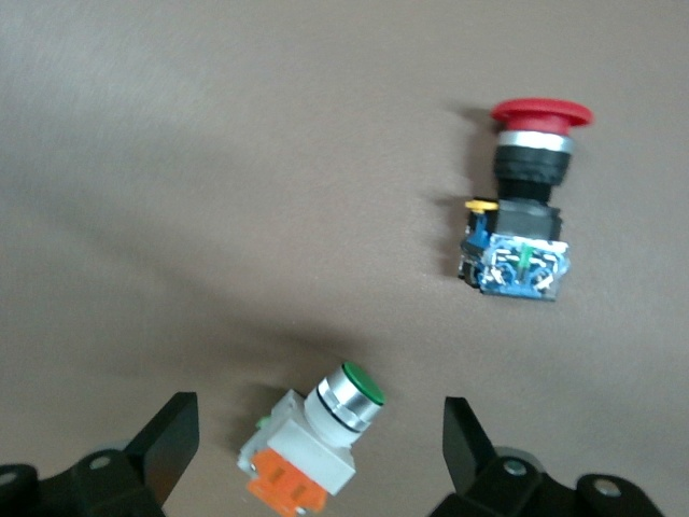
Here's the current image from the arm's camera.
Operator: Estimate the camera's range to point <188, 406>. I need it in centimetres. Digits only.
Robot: 14.2
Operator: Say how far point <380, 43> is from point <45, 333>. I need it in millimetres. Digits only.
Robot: 189
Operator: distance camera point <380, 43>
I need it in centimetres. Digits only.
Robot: 17.5
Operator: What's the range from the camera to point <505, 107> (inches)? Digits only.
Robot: 6.4
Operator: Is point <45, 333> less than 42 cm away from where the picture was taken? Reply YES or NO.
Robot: YES
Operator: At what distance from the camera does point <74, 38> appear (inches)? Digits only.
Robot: 6.5
